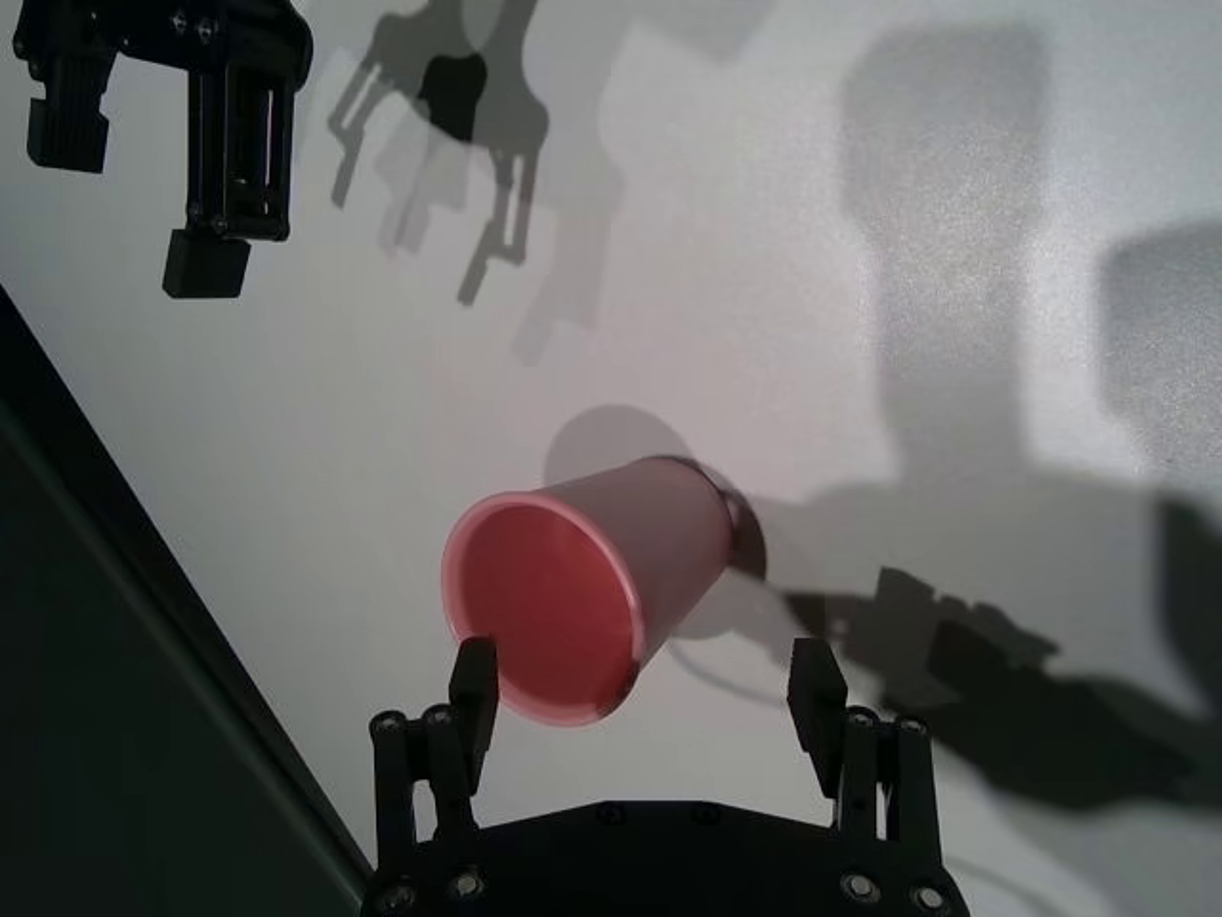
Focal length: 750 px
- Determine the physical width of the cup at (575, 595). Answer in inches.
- My estimate is 2.4 inches.
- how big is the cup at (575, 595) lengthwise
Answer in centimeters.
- I'd say 9.3 centimeters.
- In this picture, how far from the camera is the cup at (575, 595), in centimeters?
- 25.4 centimeters from the camera.
